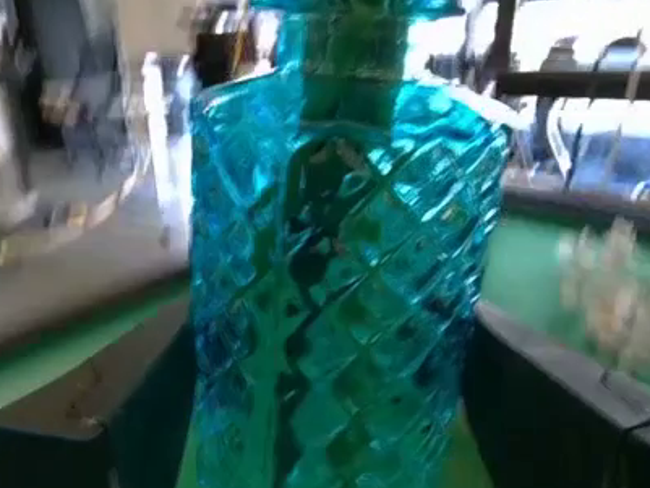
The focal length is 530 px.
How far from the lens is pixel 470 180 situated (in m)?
0.077

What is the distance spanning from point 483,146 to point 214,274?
0.045 meters

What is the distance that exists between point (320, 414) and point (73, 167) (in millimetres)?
4660

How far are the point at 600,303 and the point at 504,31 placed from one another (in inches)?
28.38

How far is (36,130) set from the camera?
4.045 meters

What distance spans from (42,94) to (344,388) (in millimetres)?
4483

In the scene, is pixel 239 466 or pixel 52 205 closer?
pixel 239 466

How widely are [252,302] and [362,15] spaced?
0.044 meters

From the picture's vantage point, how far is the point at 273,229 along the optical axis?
0.247ft

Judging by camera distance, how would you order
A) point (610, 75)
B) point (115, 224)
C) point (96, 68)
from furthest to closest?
point (96, 68)
point (115, 224)
point (610, 75)

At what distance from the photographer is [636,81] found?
32.86 inches

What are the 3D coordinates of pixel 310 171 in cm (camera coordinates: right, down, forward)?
(-0.2, -1.0, 7.1)

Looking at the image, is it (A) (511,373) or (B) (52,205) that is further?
(B) (52,205)

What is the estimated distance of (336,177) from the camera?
0.232ft

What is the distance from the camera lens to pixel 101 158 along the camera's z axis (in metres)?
4.135

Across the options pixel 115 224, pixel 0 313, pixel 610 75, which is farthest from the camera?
pixel 115 224

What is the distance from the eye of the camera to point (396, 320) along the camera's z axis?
80 mm

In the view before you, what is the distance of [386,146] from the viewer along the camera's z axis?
0.232 ft

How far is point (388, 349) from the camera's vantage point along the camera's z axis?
8.2 centimetres

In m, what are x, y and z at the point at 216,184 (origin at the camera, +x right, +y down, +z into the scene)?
(-0.017, -0.009, 0.079)

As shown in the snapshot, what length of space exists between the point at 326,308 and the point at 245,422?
0.026m

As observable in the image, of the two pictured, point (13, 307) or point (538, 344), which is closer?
point (538, 344)

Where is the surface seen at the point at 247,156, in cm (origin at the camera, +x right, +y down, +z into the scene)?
(-1.1, -1.2, 7.4)
